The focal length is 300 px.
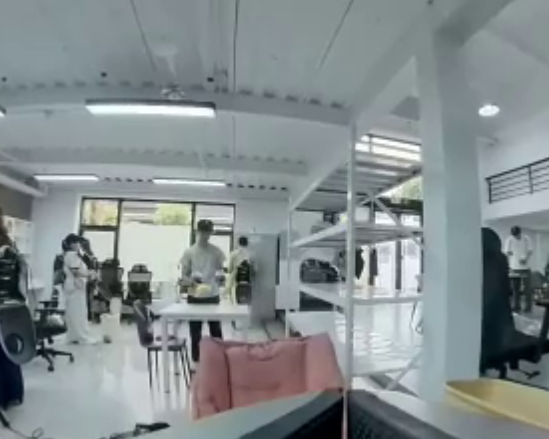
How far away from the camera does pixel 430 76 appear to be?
1.58 m

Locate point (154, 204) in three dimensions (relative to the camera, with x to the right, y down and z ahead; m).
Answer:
(-2.044, -0.264, 5.183)

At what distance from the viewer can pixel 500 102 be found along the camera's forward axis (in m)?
5.95

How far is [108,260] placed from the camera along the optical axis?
5045mm

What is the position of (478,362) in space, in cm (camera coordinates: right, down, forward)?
(108.3, 78.6, 129.4)

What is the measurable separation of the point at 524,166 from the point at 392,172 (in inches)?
288.86

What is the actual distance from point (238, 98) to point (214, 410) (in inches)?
108.82

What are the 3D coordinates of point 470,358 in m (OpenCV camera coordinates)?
(1.025, 0.752, 1.297)

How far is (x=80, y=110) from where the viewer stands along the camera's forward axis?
338.8 cm

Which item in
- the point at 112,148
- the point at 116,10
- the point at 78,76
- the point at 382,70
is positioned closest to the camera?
the point at 116,10

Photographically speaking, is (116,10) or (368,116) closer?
(116,10)

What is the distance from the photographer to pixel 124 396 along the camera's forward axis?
2460 mm

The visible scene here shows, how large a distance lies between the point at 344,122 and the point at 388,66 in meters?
0.98

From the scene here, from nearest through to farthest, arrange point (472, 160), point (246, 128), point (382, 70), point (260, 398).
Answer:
point (260, 398) < point (472, 160) < point (382, 70) < point (246, 128)

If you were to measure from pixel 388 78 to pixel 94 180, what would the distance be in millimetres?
4986

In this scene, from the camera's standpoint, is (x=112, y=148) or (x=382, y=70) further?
(x=112, y=148)

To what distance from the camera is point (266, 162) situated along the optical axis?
15.978 ft

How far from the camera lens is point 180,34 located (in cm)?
220.8

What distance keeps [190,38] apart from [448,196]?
2221 mm

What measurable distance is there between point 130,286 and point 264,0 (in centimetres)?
481.1

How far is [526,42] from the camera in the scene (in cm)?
390.5

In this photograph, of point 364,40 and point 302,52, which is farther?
point 302,52

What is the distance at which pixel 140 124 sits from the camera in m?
3.81
